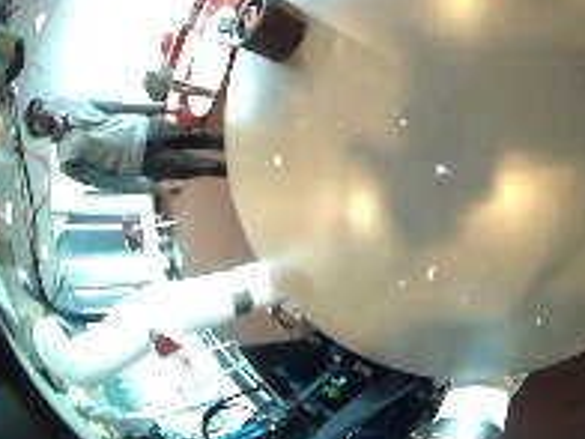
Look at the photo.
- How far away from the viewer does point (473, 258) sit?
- 18.7 centimetres
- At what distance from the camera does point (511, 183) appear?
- 14.1 centimetres
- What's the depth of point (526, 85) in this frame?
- 10.1 centimetres
